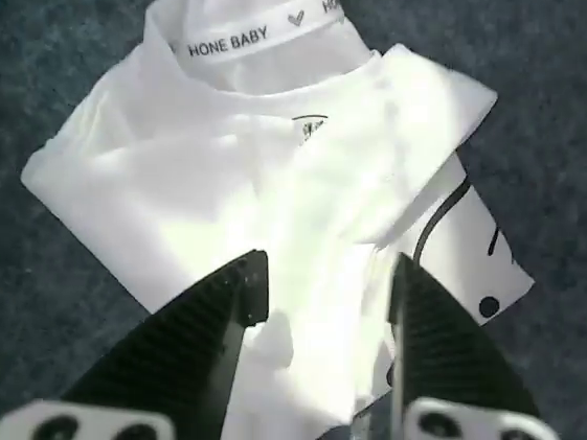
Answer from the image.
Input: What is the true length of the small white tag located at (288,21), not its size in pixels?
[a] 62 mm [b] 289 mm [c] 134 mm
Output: [a]
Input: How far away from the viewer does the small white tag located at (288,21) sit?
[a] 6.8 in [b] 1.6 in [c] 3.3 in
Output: [a]
